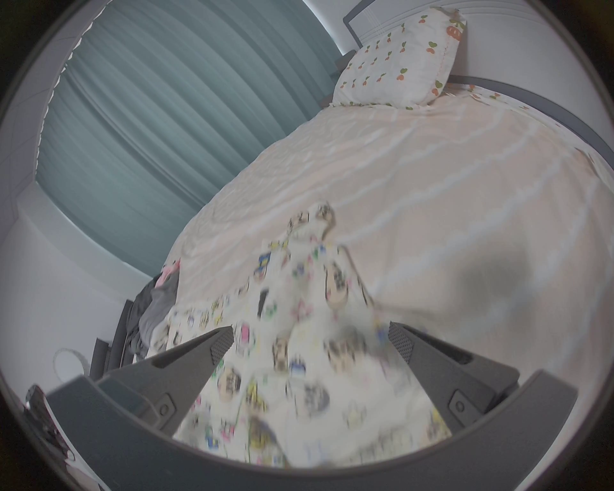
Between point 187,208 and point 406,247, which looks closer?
point 406,247

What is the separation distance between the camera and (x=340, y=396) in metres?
0.10

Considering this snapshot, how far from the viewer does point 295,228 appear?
0.909 ft

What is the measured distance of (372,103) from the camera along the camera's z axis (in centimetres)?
44.0

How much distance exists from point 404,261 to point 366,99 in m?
0.63

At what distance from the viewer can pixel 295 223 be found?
11.41 inches

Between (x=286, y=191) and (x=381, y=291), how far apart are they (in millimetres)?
324

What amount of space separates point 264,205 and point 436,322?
41.9 cm

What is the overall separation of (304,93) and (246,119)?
0.48 m

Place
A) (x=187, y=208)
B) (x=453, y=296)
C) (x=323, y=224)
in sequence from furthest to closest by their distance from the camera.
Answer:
(x=187, y=208)
(x=323, y=224)
(x=453, y=296)

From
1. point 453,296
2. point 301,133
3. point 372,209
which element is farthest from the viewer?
point 301,133

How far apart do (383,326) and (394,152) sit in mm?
280

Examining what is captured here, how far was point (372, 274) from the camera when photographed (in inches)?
6.63

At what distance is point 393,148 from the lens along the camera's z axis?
25.6 centimetres

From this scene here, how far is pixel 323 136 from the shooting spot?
1.625ft

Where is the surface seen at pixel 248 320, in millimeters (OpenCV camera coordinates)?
(-84, 108, 220)

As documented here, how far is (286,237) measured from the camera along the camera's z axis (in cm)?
27.4

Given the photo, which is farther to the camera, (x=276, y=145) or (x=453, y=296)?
(x=276, y=145)

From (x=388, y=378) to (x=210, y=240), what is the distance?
23.74 inches

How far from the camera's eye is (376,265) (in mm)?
171

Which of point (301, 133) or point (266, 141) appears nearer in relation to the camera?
point (301, 133)

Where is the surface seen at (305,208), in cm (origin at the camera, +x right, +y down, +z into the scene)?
(-0.2, -7.1, 30.9)

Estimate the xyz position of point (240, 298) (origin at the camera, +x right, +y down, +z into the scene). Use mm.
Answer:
(-113, 89, 264)
